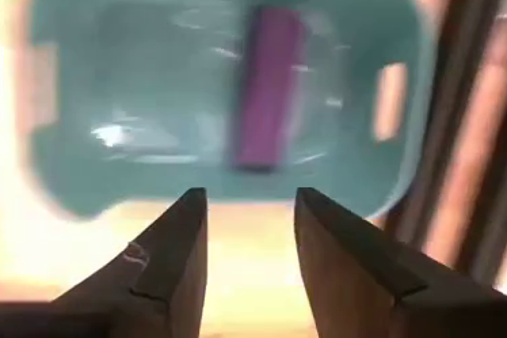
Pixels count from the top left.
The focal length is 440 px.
Direction to move the gripper sideways, toward the teal plastic bowl at (x=141, y=8): left.
The gripper lines up with the purple bar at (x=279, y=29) by moving to the right.
